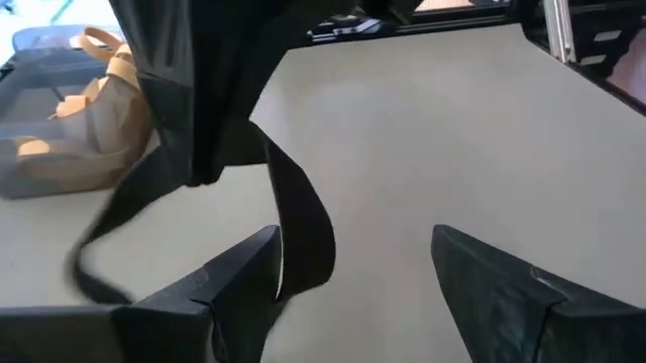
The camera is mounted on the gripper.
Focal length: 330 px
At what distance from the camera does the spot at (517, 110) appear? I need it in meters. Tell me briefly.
In this image, the depth of the spot at (517, 110) is roughly 0.371m.
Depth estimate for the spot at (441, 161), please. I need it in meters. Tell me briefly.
The spot at (441, 161) lies at roughly 0.315m from the camera.
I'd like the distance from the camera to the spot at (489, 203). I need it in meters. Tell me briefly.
The spot at (489, 203) has a depth from the camera of 0.279m.
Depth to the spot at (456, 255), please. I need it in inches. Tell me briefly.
Looking through the camera, the spot at (456, 255) is about 3.5in away.
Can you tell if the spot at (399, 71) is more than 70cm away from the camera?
No.
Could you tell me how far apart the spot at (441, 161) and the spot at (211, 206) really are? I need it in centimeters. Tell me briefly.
A string stretched from the spot at (441, 161) to the spot at (211, 206) would measure 21.7cm.
